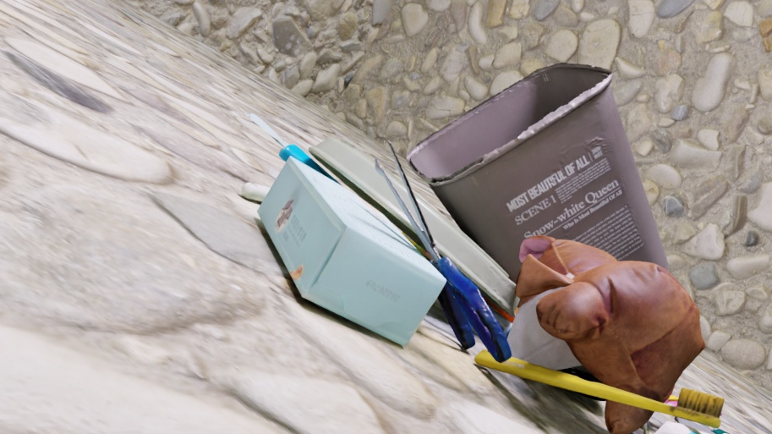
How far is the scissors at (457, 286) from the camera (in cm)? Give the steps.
Edges: (392, 150), (497, 361)
True size parallel to the image plane ≈ 15.1 cm
Size in the image = sqrt((497 - 392)^2 + (361 - 150)^2) = 236 px
Focal length ≈ 780 px
Depth = focal length * true size / size in the image = 780 * 15.1 / 236 = 49.9 cm
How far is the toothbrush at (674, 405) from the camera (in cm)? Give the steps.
Edges: (479, 351), (721, 413)
True size parallel to the image plane ≈ 14.9 cm
Size in the image = sqrt((721 - 479)^2 + (413 - 351)^2) = 250 px
Depth = focal length * true size / size in the image = 780 * 14.9 / 250 = 46.5 cm
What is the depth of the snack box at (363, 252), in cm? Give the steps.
Edges: (262, 200), (428, 312)
True size parallel to the image plane ≈ 13.2 cm
Size in the image = sqrt((428 - 262)^2 + (312 - 200)^2) = 200 px
Depth = focal length * true size / size in the image = 780 * 13.2 / 200 = 51.5 cm
